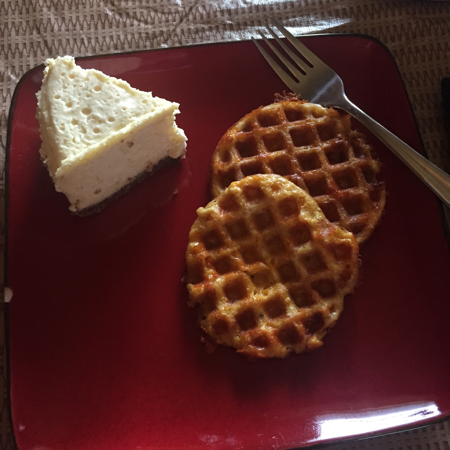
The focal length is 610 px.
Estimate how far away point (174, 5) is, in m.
0.453
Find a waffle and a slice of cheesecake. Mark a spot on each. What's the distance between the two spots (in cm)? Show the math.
Waffle: pixel (268, 267), depth ≈ 35.5 cm
Slice of cheesecake: pixel (101, 133), depth ≈ 35.4 cm
Gap across the image ≈ 12.4 cm
Depth gap = 35.5 - 35.4 = 0.1 cm
Distance = √(gap across the image² + depth gap²) = √(12.4² + 0.1²) = 12.4 cm
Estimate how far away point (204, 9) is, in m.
0.455
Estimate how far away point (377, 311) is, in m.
0.367
